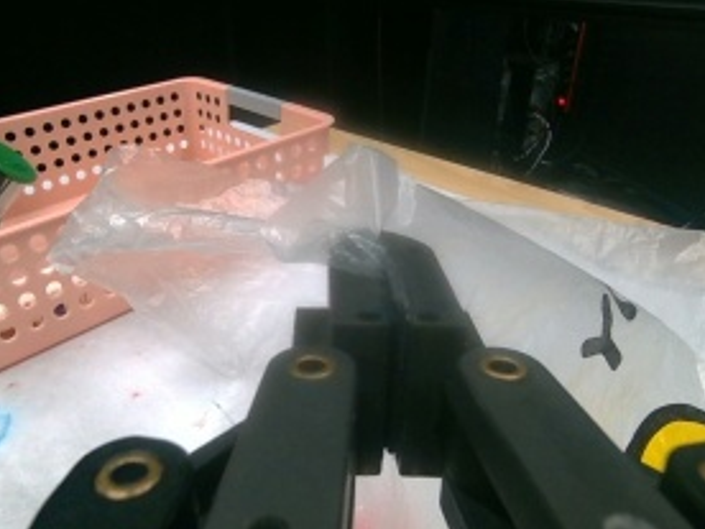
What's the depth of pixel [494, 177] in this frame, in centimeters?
Roughly 54.5cm

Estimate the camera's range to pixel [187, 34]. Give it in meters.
Roughly 1.258m

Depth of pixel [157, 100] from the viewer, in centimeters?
Roughly 51.3cm

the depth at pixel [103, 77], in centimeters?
Roughly 113.5cm

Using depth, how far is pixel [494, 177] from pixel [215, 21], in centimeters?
Roughly 102.0cm

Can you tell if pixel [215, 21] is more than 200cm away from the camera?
No

